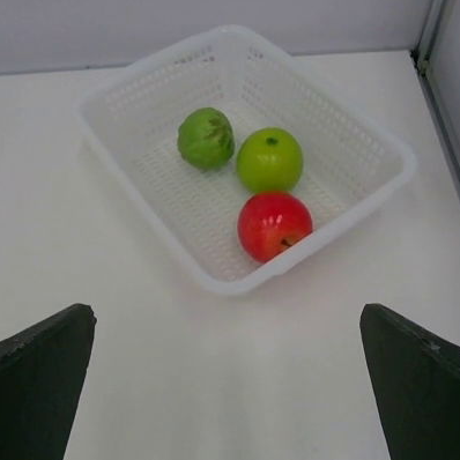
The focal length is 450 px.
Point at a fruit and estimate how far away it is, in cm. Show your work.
Position in the image: (268, 160)
Edges: (236, 162), (303, 157)
Span in pixels = √((303 - 236)² + (162 - 157)²) = 67 px
Actual span ≈ 7.8 cm
Distance = focal length · actual span / span in pixels = 450 · 7.8 / 67 = 52.4 cm
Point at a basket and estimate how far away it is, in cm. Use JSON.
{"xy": [353, 217], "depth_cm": 42.9}
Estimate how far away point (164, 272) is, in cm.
53.0
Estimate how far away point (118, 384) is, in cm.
46.2
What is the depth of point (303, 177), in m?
0.589
